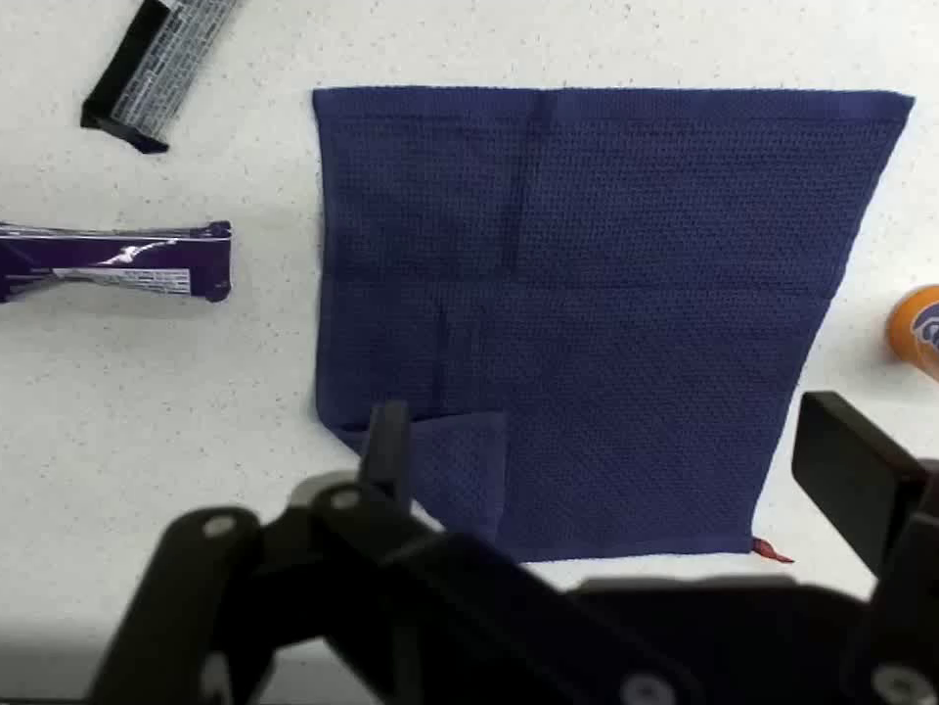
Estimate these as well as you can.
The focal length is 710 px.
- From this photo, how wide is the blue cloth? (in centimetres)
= 33.5
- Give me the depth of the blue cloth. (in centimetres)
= 46.0
